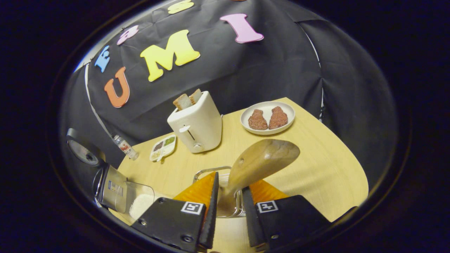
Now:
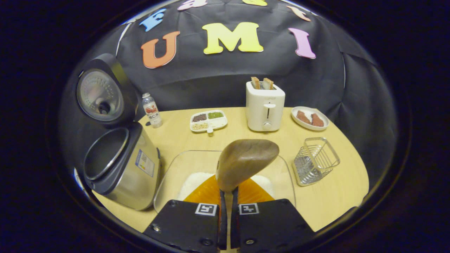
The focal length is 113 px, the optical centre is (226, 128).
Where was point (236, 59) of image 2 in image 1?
[179, 75]
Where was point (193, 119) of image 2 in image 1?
[154, 149]
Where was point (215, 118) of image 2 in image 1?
[168, 144]
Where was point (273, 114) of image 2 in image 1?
[197, 134]
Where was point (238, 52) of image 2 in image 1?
[178, 67]
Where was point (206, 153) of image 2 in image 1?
[156, 180]
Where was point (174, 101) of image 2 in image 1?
[146, 131]
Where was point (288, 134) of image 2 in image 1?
[231, 147]
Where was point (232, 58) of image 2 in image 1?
[175, 75]
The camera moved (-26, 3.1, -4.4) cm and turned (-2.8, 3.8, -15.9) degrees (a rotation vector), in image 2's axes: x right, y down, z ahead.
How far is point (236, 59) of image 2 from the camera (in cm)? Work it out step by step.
In image 1: (179, 75)
Lens distortion: too large to triangulate
Depth by eye ~ 53.5 cm
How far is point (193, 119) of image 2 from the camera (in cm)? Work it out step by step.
In image 1: (154, 149)
Lens distortion: too large to triangulate
Depth by eye ~ 51.3 cm
